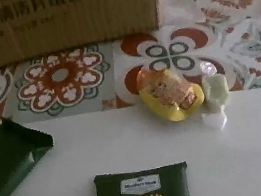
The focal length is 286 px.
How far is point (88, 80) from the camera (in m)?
0.22
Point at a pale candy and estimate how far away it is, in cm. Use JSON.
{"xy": [215, 94], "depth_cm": 17.8}
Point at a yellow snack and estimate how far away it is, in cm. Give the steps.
Location: (169, 94)
Edge pixels: (137, 79), (196, 110)
Apparent span = sqrt((196 - 137)**2 + (110 - 79)**2) = 67 px
Actual span ~ 4.4 cm
Depth = focal length * actual span / apparent span = 286 * 4.4 / 67 = 18.8 cm
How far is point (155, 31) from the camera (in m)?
0.25
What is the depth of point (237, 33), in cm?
23.5
